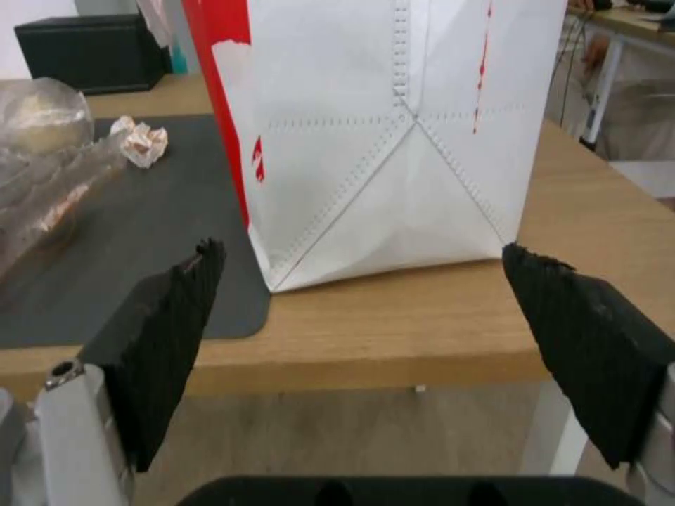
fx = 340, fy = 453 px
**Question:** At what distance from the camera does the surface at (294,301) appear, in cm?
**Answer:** roughly 26.7 centimeters

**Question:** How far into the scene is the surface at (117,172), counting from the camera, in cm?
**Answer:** roughly 40.2 centimeters

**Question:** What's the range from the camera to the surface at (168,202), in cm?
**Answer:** roughly 37.4 centimeters

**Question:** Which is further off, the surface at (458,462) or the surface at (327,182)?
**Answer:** the surface at (458,462)

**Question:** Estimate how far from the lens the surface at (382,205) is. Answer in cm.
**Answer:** roughly 24.4 centimeters

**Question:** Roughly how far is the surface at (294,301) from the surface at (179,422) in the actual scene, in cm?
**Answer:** roughly 84.1 centimeters

